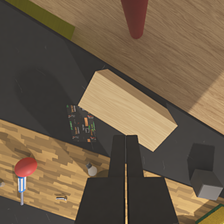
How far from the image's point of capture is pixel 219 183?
9.03 inches

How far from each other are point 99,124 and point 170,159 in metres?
0.176

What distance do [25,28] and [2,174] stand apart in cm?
38.5

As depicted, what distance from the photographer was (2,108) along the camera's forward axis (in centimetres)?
30.2

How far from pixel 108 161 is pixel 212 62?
957 mm

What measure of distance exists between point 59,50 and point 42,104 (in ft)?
0.378

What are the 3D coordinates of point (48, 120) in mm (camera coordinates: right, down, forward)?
(-135, 18, 290)

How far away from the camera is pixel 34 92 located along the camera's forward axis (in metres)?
0.272

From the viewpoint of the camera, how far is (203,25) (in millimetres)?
730

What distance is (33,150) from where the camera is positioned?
330mm

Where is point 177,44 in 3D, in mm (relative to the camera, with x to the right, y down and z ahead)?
(439, -447, 796)

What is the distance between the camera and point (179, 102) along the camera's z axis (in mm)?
923

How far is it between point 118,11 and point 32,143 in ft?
2.933

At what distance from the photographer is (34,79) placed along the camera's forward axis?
0.261 meters

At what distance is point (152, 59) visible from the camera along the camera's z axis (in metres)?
0.860

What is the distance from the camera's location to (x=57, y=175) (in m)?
0.347

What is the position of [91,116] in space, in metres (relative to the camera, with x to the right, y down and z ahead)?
(-0.040, 0.009, 0.265)
